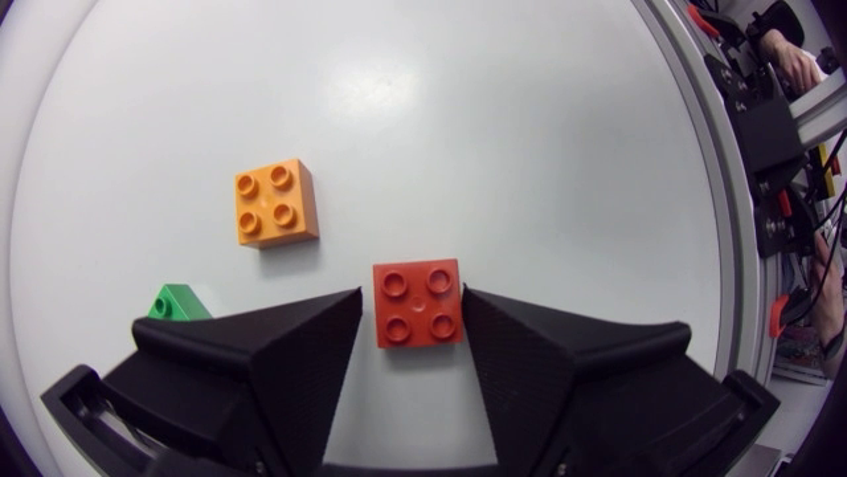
Please work out how wide the red brick is.
a. 0.035 meters
b. 0.077 meters
a
